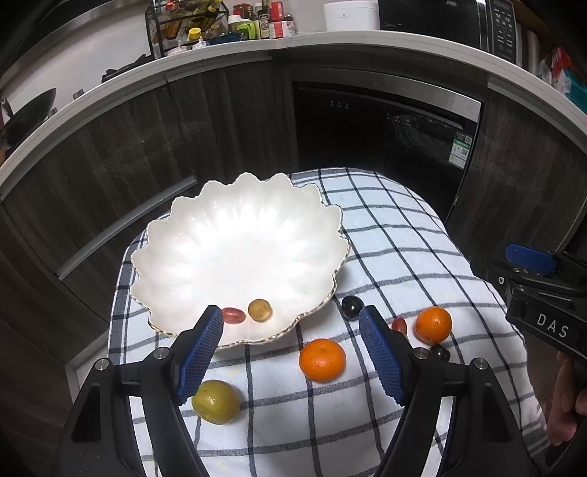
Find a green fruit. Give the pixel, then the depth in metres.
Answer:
[217, 402], 0.161 metres

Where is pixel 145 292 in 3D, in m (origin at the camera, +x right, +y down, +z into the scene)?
(-0.177, 0.052, 0.230)

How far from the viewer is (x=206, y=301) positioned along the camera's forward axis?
10.94 inches

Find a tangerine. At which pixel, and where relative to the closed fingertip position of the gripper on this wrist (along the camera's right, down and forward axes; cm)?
(322,360), offset (3.0, 6.8, 5.9)

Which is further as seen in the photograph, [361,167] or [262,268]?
[361,167]

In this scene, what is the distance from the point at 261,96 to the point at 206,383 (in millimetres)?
779

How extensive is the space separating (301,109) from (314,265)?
629 millimetres

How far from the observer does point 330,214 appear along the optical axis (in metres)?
0.29

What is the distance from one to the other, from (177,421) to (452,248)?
0.39m

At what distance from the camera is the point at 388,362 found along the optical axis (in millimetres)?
74

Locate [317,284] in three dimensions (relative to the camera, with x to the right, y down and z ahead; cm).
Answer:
(3.2, 4.0, 26.0)

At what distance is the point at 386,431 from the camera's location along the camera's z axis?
0.15m

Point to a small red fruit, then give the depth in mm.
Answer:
(233, 315), 245 mm

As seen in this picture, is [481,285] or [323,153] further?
[323,153]

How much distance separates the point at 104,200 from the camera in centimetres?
46.4

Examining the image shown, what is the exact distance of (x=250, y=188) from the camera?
1.192ft

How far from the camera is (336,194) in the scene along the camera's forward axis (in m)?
0.41

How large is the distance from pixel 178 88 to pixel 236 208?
17.00 inches

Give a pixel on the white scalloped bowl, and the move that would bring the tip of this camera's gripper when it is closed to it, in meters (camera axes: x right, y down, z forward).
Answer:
(206, 235), offset (-0.138, -0.059, 0.220)

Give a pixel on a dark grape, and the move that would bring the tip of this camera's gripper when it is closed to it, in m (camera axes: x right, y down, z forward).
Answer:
(352,306), offset (0.070, 0.029, 0.110)

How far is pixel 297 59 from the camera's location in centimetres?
53.1

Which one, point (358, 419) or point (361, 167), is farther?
point (361, 167)

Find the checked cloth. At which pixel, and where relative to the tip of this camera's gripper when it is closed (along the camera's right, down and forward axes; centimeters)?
[396, 235], offset (16.8, -5.8, 19.7)
